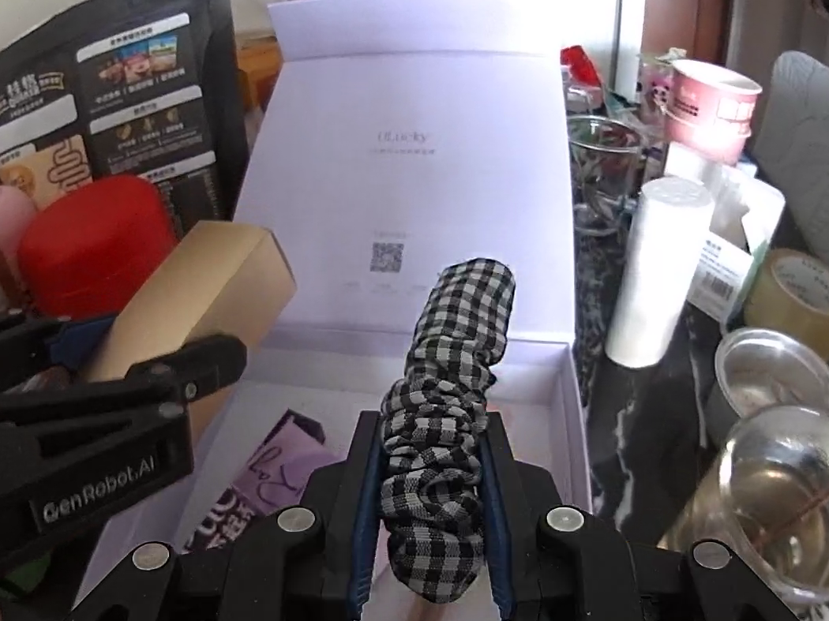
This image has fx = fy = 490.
The span of the checkered fabric roll near (433, 412) from edge to edge is 2.3cm.
Of the white cardboard gift box near (411, 148) and the checkered fabric roll near (433, 412), the shallower in depth is the checkered fabric roll.
